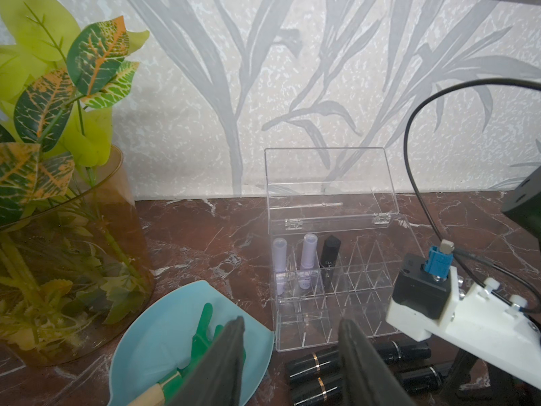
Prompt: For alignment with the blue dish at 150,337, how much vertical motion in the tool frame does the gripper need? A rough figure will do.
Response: 15 cm down

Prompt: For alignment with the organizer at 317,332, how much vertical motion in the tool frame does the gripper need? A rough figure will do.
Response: 16 cm down

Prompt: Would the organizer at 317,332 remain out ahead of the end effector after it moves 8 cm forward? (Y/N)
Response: Y

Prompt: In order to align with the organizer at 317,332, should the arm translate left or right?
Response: right

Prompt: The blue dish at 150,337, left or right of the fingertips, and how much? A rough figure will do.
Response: 15 cm left

